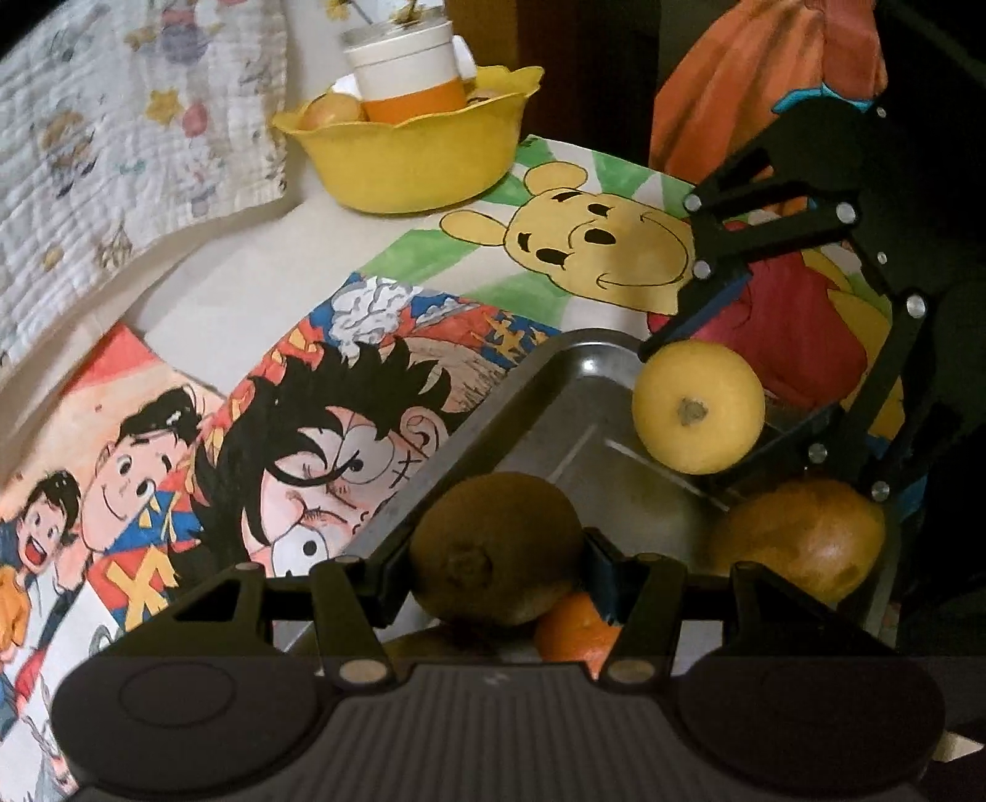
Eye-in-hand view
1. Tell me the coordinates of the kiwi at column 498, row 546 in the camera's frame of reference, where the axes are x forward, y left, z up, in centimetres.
(12.6, 0.0, -3.4)
